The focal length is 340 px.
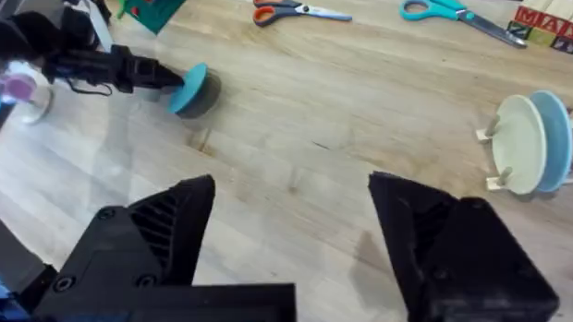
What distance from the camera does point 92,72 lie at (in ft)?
2.00

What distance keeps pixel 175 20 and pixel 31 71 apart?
384 mm

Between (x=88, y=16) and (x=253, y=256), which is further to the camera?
(x=88, y=16)

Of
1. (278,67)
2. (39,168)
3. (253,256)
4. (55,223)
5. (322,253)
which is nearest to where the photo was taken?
(322,253)

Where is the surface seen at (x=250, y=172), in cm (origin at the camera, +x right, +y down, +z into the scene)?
(-6.0, 2.0, 57.3)

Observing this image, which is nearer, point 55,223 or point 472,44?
point 472,44

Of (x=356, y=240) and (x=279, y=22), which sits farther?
(x=279, y=22)

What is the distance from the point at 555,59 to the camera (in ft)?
1.51

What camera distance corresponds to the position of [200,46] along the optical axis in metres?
0.70

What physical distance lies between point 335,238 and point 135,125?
1.541 ft

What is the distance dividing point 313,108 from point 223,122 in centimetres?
17.2

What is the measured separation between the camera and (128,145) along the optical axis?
687mm

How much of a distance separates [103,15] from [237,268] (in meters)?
0.54

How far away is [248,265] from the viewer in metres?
0.53

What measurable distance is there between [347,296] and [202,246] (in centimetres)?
24.6

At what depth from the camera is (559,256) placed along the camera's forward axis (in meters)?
0.40

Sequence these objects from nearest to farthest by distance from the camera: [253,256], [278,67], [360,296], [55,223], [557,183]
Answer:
1. [557,183]
2. [360,296]
3. [253,256]
4. [278,67]
5. [55,223]

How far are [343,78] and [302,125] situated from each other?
0.10 metres

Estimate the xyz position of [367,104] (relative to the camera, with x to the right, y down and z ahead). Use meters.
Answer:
(0.129, -0.090, 0.536)

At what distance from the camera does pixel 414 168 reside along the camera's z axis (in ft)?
1.59

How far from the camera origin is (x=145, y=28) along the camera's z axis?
776 mm

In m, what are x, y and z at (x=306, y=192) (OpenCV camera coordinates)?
(0.031, 0.049, 0.529)

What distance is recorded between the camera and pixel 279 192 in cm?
54.5
